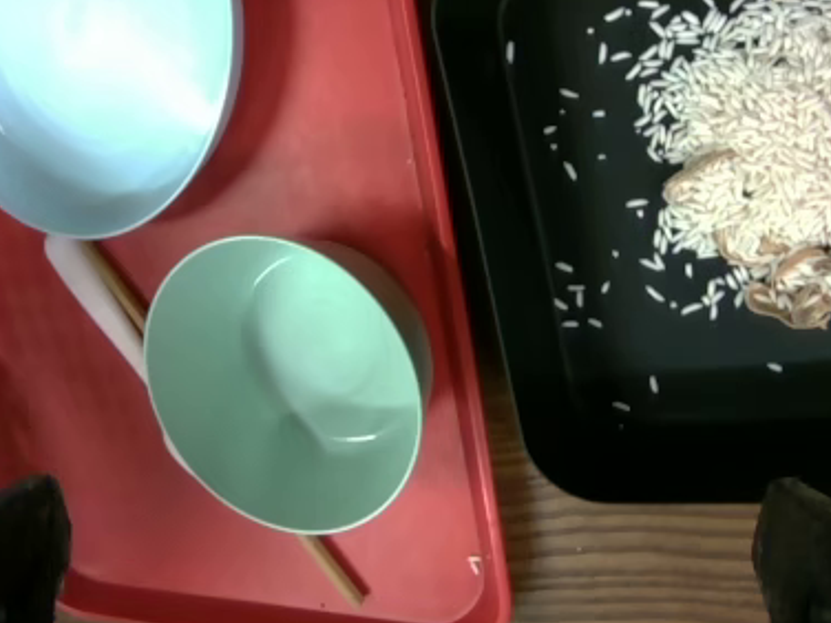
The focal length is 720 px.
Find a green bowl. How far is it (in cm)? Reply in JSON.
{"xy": [288, 358], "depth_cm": 31.6}
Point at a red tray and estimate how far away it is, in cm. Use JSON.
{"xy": [321, 171], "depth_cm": 29.2}
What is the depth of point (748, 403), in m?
0.249
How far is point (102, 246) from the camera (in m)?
0.346
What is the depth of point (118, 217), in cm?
31.8
